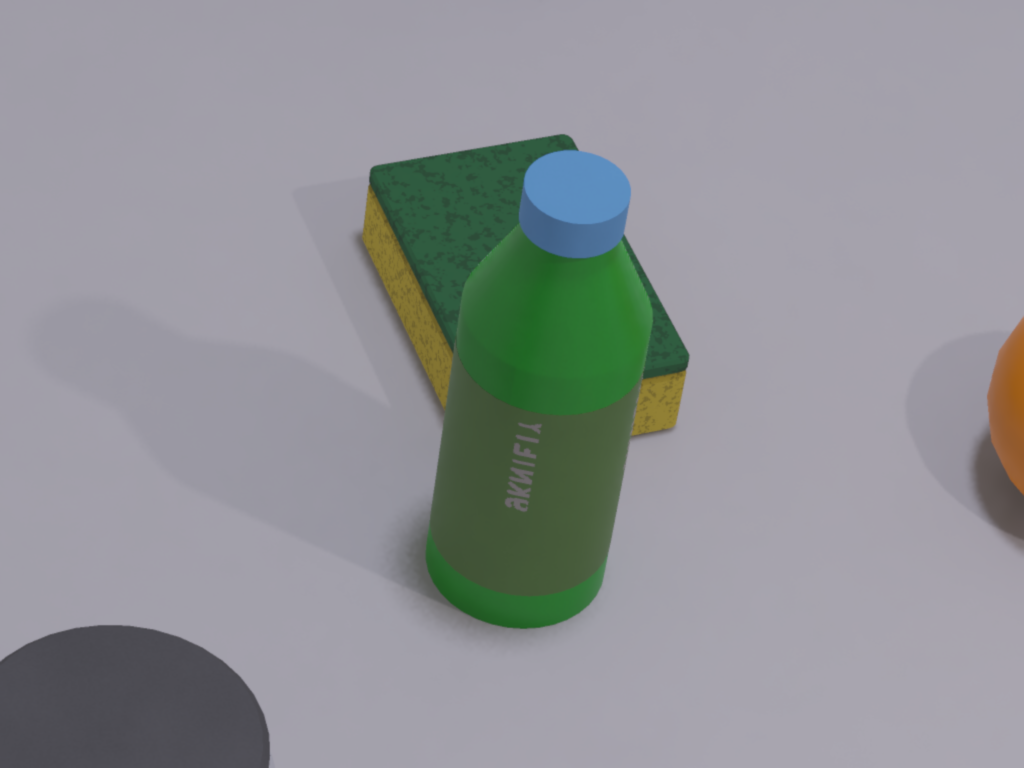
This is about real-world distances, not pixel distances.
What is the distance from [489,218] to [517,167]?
0.027 meters

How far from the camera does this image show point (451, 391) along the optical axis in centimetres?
116.7

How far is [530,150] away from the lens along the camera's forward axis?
1.309m

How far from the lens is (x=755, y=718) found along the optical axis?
3.913ft

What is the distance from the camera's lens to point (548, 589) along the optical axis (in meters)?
1.196

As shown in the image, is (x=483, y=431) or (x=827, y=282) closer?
(x=483, y=431)

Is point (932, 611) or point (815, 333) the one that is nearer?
point (932, 611)

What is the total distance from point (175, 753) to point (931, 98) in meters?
0.482

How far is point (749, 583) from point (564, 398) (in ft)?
0.407

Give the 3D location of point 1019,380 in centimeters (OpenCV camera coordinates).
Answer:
(15.5, -0.1, 122.8)

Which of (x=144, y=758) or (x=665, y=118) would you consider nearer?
(x=144, y=758)

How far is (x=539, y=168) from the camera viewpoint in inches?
44.07

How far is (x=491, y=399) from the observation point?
1.145 m

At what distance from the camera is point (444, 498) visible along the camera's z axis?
3.904 ft

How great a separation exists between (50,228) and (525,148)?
0.514ft

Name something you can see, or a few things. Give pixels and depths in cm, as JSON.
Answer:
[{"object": "bottle", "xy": [541, 403], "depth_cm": 113.8}]

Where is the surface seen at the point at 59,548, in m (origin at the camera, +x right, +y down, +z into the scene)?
(-0.136, 0.050, 1.209)

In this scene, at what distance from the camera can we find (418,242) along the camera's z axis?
4.176ft
